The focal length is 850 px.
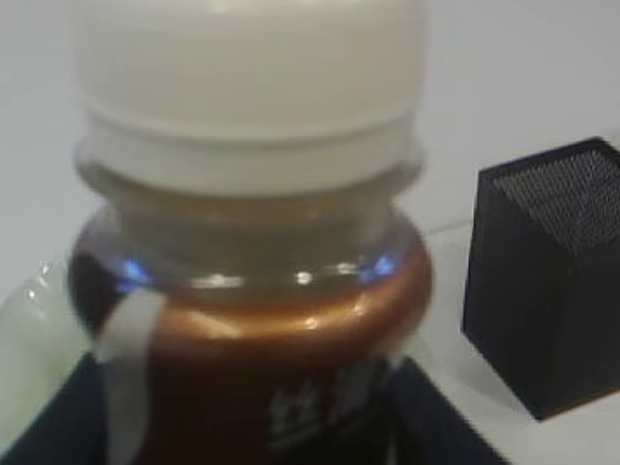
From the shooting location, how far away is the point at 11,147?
65.9cm

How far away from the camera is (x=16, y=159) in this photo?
64.3cm

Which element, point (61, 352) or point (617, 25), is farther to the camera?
point (617, 25)

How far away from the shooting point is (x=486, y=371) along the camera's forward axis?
18.69 inches

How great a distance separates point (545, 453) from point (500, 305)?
7.3 cm

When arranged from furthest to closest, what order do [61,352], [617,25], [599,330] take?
1. [617,25]
2. [61,352]
3. [599,330]

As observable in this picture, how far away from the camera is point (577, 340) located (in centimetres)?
42.2

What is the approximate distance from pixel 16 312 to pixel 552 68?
49.5cm

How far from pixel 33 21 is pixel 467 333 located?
568 mm

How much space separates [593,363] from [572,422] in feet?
0.109

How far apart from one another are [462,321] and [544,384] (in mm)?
69

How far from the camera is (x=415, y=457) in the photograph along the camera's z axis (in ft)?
0.310

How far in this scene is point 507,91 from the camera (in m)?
0.710

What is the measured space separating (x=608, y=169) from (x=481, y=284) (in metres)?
0.085

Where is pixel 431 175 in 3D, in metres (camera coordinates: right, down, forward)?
(0.086, -0.041, 0.620)

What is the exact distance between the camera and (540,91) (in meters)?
0.708

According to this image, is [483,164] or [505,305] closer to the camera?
[505,305]

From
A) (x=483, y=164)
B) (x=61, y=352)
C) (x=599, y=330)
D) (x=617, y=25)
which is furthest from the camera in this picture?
(x=617, y=25)

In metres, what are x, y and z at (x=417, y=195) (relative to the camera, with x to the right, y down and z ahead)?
(0.074, -0.026, 0.602)

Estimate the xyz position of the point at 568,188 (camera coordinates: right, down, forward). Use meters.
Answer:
(0.125, -0.022, 0.431)

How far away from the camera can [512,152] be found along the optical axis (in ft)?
2.101

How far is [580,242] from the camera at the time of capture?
39.1 centimetres
